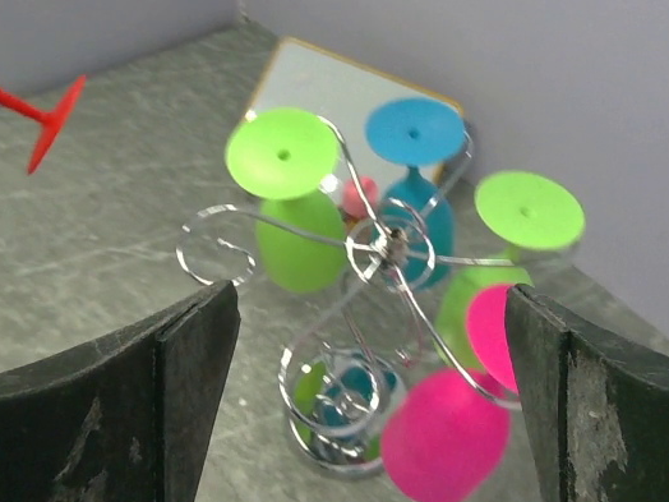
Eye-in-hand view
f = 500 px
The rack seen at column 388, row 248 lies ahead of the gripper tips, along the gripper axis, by 109 millimetres.
